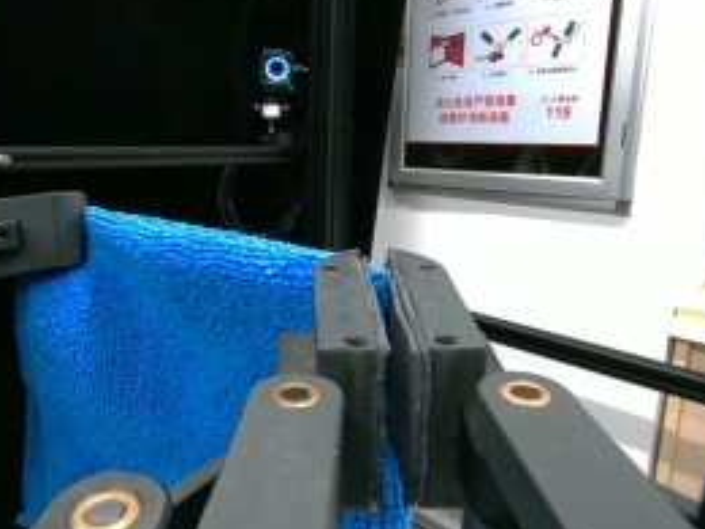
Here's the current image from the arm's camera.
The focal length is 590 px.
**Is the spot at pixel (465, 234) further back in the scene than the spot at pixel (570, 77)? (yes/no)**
yes

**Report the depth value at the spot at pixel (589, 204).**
1.25 metres

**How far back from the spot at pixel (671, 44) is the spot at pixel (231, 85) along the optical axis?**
0.18 metres

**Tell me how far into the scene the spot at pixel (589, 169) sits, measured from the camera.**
1.25 metres

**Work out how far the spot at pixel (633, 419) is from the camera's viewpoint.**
1.29 metres

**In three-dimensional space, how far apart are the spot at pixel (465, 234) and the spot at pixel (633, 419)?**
0.55 metres

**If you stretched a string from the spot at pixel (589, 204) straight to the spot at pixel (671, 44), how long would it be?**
0.33 metres

